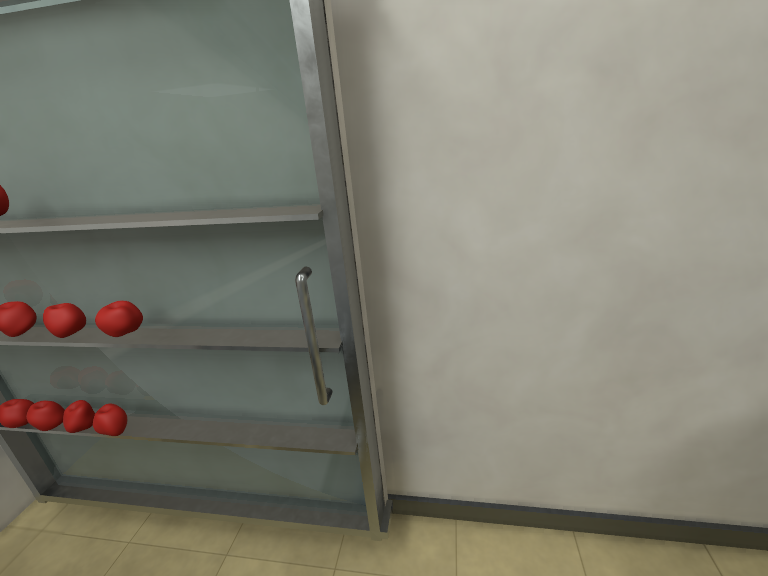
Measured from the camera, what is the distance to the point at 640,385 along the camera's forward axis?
1.609 m

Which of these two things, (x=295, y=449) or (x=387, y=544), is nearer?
(x=295, y=449)

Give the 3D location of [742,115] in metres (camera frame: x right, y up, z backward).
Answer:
(1.096, 0.527, -1.169)

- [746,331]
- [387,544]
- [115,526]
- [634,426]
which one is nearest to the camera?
[746,331]

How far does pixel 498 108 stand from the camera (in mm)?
1266

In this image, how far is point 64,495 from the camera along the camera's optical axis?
2.161 meters

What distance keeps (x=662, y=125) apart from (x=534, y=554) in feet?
6.478

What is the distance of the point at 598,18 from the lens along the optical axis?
1.127 metres

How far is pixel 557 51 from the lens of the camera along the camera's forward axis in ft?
3.859

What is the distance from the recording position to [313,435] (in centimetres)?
165.4

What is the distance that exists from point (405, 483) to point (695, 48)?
2.168 meters

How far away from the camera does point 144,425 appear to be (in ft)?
5.908

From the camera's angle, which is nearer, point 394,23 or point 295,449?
point 394,23

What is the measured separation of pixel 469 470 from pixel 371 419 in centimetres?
69.4

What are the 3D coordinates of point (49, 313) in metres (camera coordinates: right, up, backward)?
(-1.263, -0.096, -1.444)

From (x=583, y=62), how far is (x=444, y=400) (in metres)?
1.417

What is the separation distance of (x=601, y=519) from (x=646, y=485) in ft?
0.952

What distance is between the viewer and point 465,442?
1896 millimetres

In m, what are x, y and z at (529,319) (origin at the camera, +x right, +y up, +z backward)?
(0.595, -0.129, -1.565)

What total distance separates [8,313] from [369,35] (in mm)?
1715

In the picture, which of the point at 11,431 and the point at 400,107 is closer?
the point at 400,107

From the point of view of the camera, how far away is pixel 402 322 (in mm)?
1667

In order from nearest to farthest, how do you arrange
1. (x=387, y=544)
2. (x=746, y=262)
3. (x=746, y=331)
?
1. (x=746, y=262)
2. (x=746, y=331)
3. (x=387, y=544)
